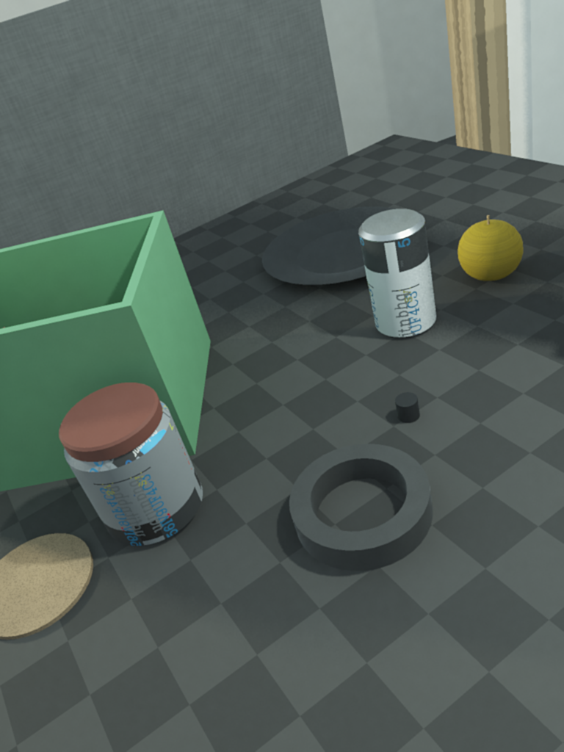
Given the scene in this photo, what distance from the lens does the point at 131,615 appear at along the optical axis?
50.5 cm

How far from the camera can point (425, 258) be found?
2.182 feet

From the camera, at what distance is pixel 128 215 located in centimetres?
121.6

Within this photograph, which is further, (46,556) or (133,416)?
(46,556)

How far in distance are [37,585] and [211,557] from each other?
5.83 inches

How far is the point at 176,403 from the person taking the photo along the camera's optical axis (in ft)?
2.007

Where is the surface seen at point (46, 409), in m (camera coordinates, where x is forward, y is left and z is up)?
(0.603, 0.214, -0.030)

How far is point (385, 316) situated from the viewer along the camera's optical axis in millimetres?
698

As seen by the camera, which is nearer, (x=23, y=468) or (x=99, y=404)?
(x=99, y=404)

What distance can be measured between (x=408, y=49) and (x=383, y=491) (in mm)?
3541

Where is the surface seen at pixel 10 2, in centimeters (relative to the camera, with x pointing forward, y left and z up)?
(286.0, 117.0, 161.1)

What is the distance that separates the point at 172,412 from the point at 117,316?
0.356 feet

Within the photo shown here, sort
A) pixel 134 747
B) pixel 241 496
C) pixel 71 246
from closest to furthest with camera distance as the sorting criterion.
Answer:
pixel 134 747
pixel 241 496
pixel 71 246

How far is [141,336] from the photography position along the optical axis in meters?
0.558

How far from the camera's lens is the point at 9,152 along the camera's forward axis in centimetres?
107.0

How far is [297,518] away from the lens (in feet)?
1.675

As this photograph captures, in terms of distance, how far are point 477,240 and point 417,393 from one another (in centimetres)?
20.6
